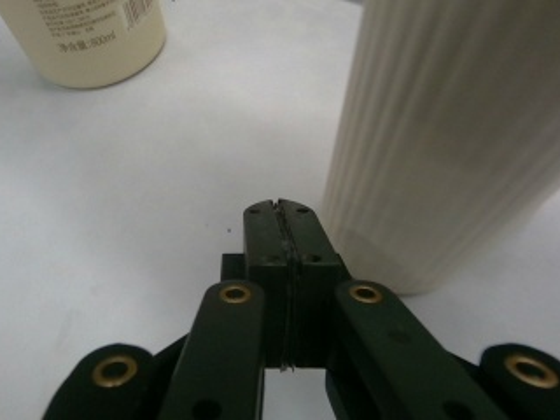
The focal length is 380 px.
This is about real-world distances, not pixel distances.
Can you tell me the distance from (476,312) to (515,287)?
0.018m

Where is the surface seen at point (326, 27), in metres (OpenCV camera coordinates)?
(0.026, -0.106, 0.223)

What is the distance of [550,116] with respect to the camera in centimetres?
7.3

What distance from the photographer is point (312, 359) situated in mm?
81

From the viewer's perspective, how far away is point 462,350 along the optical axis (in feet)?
0.434

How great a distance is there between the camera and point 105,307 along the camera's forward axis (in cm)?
13.6

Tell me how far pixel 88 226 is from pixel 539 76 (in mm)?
154

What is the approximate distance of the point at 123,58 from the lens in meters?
0.188

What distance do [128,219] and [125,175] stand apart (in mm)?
24

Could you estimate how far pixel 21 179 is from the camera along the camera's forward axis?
0.542 ft

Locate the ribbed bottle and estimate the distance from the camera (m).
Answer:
[468,132], 0.079 m

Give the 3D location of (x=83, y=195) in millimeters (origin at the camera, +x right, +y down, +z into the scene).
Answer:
(-88, -7, 161)

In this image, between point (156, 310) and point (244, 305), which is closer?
point (244, 305)

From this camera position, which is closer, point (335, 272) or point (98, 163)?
point (335, 272)

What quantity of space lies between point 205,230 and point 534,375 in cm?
11.7

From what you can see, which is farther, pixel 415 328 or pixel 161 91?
pixel 161 91

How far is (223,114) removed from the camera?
187 millimetres

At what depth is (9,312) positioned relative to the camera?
134 millimetres
